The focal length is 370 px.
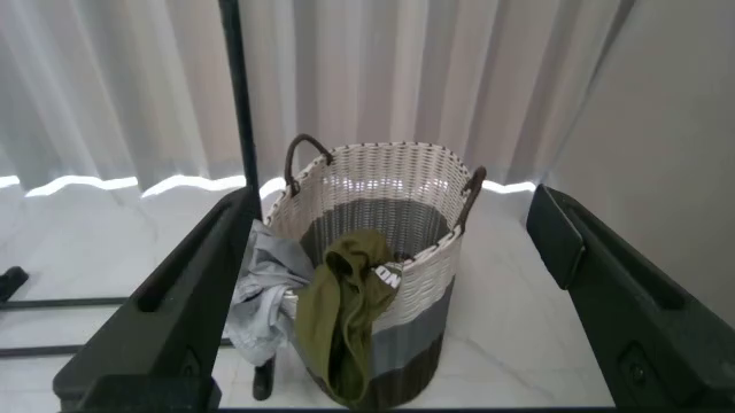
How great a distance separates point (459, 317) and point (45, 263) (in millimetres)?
1205

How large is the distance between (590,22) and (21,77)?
1.80 m

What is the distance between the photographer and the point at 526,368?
89.5 cm

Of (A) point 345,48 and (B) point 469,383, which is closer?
(B) point 469,383

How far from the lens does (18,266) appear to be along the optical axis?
3.335ft

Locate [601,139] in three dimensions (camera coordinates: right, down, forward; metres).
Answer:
(0.705, -0.201, 1.086)

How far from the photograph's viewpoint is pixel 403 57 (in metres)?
1.19

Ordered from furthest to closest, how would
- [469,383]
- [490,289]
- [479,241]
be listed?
[479,241] → [490,289] → [469,383]

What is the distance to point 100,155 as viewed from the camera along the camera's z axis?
1.34m

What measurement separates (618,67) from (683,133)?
0.31 metres

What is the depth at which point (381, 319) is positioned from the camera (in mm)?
561

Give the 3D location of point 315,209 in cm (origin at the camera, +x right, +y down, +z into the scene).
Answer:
(-10.3, 0.5, 79.9)

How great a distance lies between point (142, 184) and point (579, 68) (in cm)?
157.1

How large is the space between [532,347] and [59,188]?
65.15 inches

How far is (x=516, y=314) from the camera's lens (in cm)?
102.4

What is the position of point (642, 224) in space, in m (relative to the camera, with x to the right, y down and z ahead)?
(0.708, 0.043, 0.925)

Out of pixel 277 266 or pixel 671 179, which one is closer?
pixel 277 266

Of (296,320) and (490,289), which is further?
(490,289)

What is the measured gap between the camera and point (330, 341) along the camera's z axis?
0.46m

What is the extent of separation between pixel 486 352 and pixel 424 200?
41.5 cm

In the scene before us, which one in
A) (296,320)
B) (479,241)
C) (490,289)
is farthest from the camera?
(479,241)

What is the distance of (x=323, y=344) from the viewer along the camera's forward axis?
18.09 inches

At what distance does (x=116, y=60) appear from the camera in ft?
3.76
